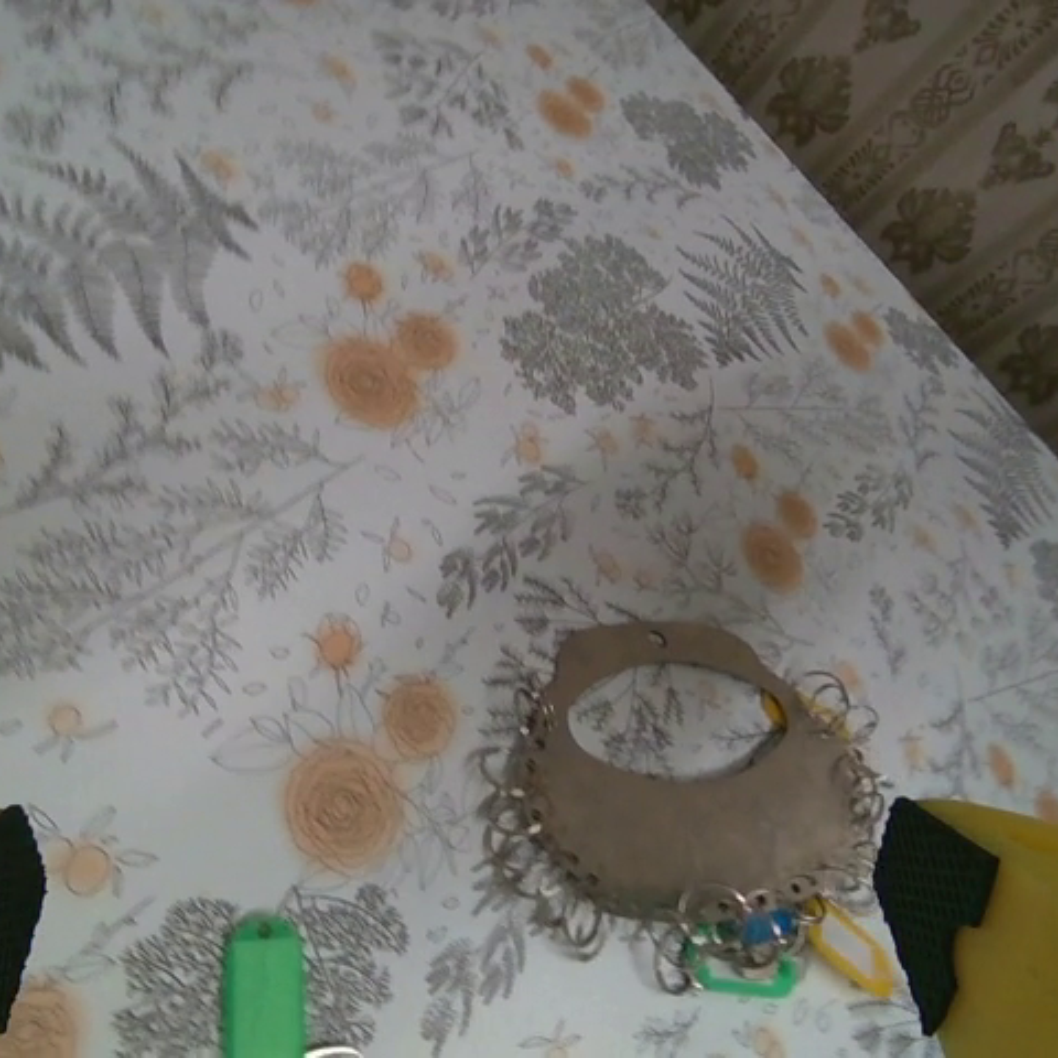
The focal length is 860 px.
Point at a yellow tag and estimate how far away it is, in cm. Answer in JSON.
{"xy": [838, 937], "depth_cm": 34.0}
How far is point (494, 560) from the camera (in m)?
0.349
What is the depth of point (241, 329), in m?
0.344
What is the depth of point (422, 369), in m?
0.380
